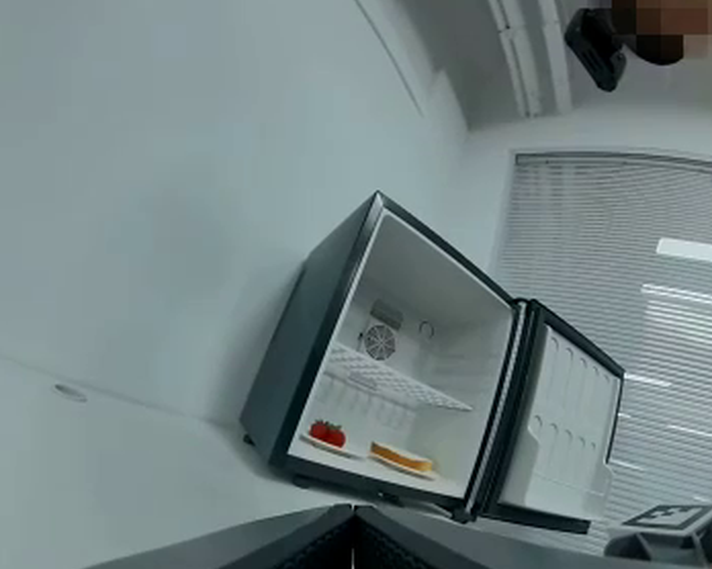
<question>What's the depth of the open fridge located at (399, 379) in this frame? Answer in centimetres.</question>
<answer>54.3</answer>
<question>Checking: how far is the spot at pixel (637, 338) from my camera right now? Answer in centimetres.</question>
<answer>90.0</answer>
<question>Is the spot at pixel (571, 295) or the spot at pixel (297, 463) the nearer one?</question>
<answer>spot at pixel (297, 463)</answer>
<question>Estimate depth: the spot at pixel (545, 267). Answer in centimetres.</question>
<answer>121.3</answer>
